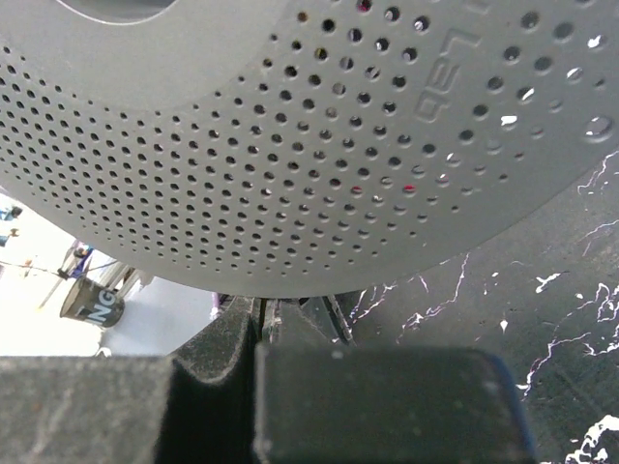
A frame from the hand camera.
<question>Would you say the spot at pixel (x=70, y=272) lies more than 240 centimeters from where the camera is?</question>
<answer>No.</answer>
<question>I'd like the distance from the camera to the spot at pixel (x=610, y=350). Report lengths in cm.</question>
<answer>21.3 centimeters.</answer>
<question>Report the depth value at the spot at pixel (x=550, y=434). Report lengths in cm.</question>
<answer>21.3 centimeters.</answer>
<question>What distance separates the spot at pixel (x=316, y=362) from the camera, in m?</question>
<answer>0.033 meters.</answer>
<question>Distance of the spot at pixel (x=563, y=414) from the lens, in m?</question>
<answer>0.213 meters.</answer>
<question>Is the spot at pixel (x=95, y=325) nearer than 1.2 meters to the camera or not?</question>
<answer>Yes.</answer>
